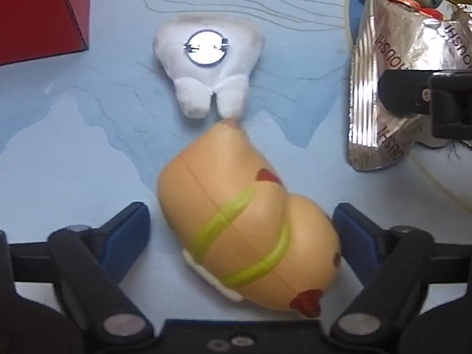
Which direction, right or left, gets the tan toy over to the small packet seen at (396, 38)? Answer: Right.
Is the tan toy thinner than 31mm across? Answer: No.
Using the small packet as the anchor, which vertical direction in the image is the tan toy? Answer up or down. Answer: Down.
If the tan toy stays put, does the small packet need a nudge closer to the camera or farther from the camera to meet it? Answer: Closer.
